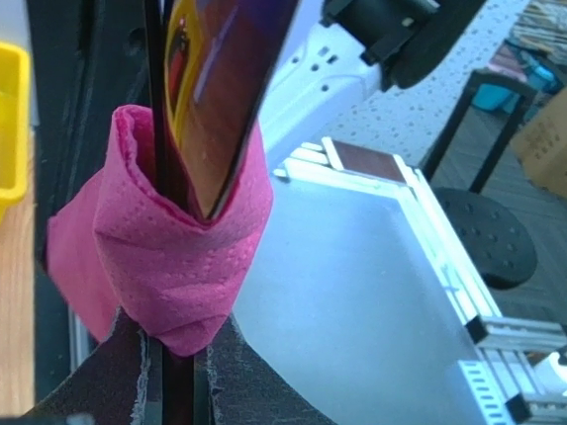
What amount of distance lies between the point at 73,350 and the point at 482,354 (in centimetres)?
51.6

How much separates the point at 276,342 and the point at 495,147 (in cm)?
107.8

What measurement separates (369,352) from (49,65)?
0.605m

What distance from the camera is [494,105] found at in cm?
304.6

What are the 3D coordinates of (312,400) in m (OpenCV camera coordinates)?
(0.026, 0.187, 0.644)

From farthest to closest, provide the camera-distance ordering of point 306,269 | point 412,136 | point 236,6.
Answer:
point 412,136, point 306,269, point 236,6

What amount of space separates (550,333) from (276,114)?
22.52 inches

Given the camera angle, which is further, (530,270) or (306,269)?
(530,270)

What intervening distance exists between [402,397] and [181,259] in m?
0.662

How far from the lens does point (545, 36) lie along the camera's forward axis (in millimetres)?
3925

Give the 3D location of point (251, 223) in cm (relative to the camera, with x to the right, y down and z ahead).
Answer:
(-0.5, 0.2, 9.2)

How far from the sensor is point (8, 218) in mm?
612

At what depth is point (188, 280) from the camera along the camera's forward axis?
0.094 m

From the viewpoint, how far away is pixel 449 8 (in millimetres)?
496

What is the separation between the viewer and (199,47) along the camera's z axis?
76mm

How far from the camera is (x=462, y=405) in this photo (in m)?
0.749

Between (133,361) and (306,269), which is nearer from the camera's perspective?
(133,361)

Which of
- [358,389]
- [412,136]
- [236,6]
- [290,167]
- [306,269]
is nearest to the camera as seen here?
[236,6]

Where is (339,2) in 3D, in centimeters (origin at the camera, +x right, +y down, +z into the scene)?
(4.1, -16.3, 51.3)

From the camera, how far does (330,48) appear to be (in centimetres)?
51.3

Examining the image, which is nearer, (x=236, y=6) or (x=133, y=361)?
(x=236, y=6)

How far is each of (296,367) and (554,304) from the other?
2.255 m

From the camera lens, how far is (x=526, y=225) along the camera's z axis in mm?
3048
